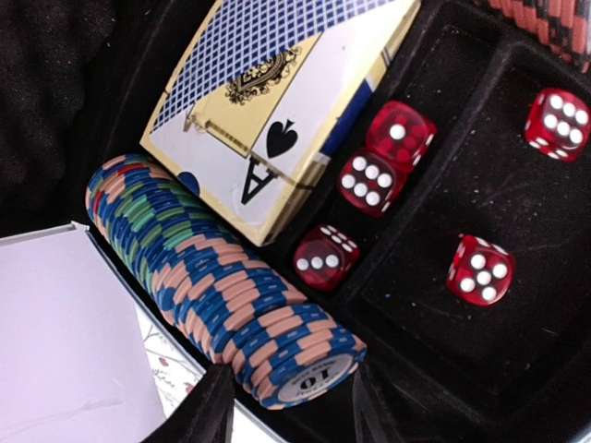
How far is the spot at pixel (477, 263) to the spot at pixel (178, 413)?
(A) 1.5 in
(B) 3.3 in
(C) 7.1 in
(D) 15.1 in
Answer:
B
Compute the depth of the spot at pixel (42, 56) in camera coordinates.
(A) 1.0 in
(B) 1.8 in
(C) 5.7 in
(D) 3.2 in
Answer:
D
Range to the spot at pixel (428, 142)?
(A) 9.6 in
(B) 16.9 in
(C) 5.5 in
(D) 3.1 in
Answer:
D
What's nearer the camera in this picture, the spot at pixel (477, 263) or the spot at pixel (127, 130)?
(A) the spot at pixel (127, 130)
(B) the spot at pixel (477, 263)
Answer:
B
